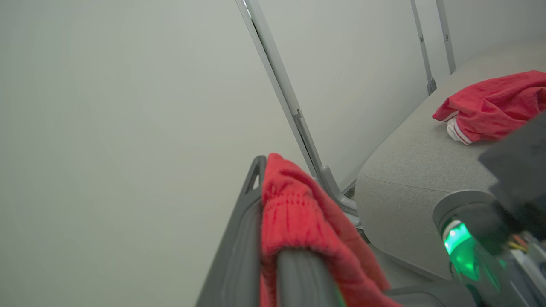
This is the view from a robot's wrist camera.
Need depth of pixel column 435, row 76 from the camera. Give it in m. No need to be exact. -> about 1.33 m
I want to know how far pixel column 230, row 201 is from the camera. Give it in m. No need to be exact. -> about 0.62 m
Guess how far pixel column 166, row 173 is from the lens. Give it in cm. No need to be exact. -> about 52 cm
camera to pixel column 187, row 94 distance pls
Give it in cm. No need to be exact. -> about 54 cm
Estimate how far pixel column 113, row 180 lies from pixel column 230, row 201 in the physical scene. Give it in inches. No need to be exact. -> about 12 in
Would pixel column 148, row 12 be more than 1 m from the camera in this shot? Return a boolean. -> false
